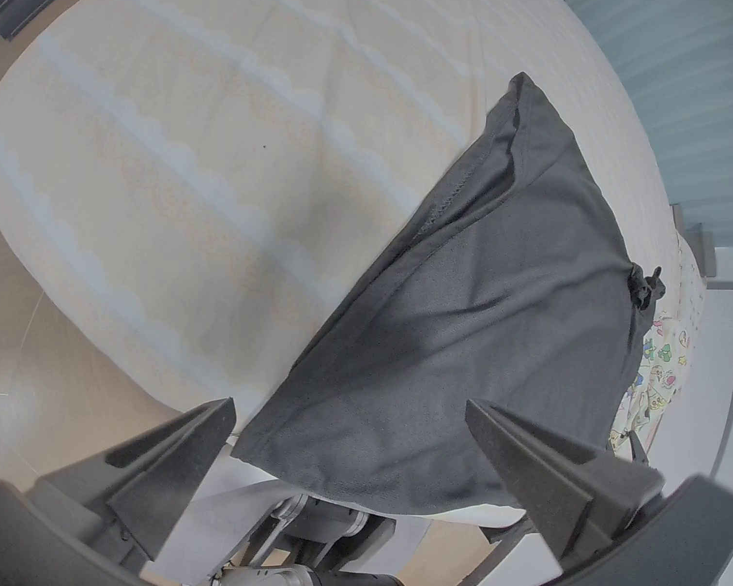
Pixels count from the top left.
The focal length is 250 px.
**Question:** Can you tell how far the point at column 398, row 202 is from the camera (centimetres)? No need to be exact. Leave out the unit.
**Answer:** 15

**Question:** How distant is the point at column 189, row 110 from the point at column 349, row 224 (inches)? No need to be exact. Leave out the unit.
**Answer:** 5

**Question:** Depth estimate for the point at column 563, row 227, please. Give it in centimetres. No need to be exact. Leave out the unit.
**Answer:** 21

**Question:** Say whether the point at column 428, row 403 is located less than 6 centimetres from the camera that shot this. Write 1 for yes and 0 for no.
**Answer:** 0

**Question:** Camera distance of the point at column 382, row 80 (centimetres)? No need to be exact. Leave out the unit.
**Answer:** 14

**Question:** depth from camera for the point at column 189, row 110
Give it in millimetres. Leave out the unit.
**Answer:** 99

